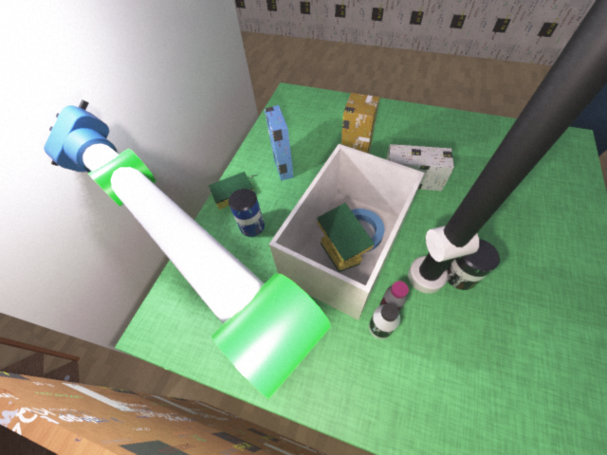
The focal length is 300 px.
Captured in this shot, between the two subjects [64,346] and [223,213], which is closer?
[223,213]

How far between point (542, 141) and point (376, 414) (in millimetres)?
511

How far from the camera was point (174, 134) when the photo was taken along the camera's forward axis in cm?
85.4

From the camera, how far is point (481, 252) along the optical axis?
602 mm

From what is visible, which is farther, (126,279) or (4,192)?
(126,279)

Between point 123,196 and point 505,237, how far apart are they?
0.806 m

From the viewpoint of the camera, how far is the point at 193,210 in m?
1.030

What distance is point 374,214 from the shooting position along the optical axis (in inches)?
30.06

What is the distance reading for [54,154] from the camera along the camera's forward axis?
0.481 m

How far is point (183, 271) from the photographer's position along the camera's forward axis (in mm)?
281

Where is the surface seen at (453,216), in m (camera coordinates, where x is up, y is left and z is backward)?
(0.018, -0.244, -0.493)

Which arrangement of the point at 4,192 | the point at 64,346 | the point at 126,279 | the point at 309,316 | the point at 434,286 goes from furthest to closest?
the point at 64,346
the point at 126,279
the point at 434,286
the point at 4,192
the point at 309,316

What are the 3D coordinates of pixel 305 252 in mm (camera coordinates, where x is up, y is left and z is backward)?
(-62, -6, -744)

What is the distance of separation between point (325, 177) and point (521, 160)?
1.298 ft

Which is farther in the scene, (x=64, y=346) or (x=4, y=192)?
(x=64, y=346)

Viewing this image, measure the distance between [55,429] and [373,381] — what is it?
1.597ft

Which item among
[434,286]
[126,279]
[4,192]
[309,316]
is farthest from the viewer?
[126,279]

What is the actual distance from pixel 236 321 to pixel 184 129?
0.820m

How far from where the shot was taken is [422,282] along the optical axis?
2.147 ft

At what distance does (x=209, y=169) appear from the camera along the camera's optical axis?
3.481ft

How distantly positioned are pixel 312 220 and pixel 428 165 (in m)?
0.321

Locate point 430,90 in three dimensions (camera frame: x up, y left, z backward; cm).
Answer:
(99.0, -91.5, -219.2)

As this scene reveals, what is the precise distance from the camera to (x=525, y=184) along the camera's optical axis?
2.697 feet
